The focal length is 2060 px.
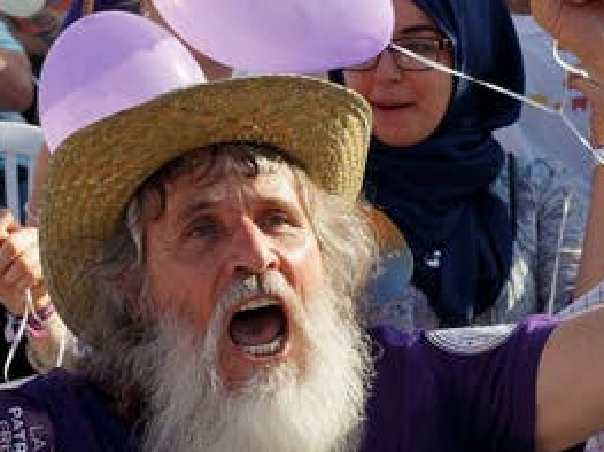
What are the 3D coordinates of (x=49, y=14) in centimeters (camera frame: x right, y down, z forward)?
(-79, -66, 638)

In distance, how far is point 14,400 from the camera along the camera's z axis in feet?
8.02

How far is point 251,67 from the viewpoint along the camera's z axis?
2920 millimetres

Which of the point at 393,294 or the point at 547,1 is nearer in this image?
the point at 547,1

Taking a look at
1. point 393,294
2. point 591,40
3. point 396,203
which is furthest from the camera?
point 396,203

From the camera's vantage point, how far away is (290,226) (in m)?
2.53

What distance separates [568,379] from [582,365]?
25 mm

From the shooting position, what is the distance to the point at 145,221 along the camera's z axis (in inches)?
100

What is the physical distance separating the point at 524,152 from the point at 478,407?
1.91 meters

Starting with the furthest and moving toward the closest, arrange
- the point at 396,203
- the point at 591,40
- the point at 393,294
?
the point at 396,203 > the point at 393,294 > the point at 591,40

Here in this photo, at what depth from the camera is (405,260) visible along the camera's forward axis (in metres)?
3.09

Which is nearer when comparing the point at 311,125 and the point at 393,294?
the point at 311,125

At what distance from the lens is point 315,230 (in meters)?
2.56

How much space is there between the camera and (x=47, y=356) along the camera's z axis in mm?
3123

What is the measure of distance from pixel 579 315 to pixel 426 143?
4.04ft

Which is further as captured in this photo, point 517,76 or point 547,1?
point 517,76

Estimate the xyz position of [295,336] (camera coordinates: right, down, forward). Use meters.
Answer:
(-0.01, 0.13, 2.45)

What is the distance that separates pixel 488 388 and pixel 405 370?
111 mm

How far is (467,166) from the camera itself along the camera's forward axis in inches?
141

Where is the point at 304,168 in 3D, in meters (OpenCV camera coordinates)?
(0.00, -0.07, 2.59)

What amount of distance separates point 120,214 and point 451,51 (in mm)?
1253

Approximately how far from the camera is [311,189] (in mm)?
2582

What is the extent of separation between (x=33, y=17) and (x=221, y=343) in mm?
4005
